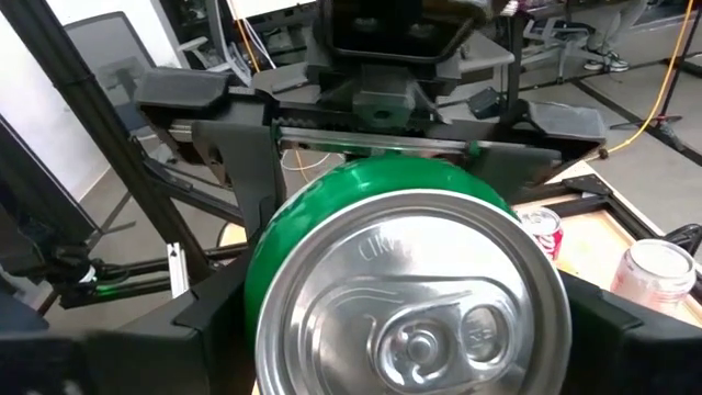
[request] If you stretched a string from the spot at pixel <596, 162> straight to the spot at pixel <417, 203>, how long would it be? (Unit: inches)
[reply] That's roughly 93.4in.
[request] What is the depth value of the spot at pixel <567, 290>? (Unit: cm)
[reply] The camera is 7.5cm from the spot at pixel <567, 290>.
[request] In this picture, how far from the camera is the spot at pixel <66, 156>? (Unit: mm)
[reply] 2505mm, roughly.
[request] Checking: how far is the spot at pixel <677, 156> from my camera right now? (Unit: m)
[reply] 1.921m or so.
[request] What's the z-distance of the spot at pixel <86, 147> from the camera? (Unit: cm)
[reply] Depth: 275.4cm.
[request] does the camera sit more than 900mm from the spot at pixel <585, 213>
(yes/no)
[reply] no
